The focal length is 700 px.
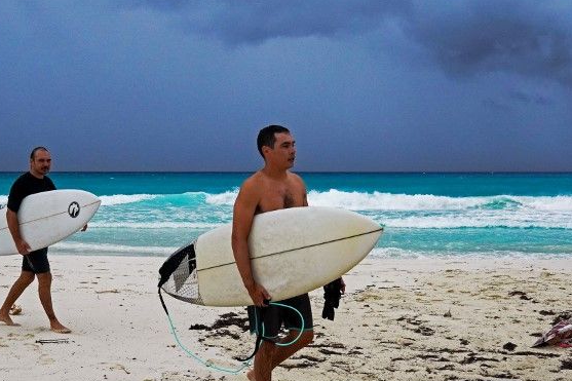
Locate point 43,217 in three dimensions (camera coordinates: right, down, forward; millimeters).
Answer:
(-2230, 250, 6258)

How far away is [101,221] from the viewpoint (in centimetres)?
1996

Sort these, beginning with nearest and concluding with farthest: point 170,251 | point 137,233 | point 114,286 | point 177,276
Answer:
point 177,276 < point 114,286 < point 170,251 < point 137,233

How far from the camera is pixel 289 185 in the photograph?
4087 mm

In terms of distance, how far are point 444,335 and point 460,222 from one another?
14.5m

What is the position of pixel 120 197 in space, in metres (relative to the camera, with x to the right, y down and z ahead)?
(-7.34, 0.33, 30.45)

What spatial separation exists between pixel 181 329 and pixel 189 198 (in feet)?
74.5

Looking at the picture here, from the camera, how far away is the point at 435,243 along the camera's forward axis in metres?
14.9

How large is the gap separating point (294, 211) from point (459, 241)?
38.9ft

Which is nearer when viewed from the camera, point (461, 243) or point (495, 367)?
point (495, 367)

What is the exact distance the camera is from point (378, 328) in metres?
6.68

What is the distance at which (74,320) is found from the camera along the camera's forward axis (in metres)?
6.69

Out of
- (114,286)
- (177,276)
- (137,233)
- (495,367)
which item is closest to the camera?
(177,276)

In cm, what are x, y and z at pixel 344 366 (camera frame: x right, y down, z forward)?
(42, 130, 530)

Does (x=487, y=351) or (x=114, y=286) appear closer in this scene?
(x=487, y=351)

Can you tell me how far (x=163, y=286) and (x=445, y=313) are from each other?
12.1 feet

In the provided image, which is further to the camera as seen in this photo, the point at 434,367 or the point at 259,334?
the point at 434,367

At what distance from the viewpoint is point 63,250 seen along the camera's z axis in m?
12.5

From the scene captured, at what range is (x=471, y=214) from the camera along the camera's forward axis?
956 inches

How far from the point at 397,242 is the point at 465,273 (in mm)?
4648

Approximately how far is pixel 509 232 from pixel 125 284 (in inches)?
446

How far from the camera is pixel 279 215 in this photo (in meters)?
3.95

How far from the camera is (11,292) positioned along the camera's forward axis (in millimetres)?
6263
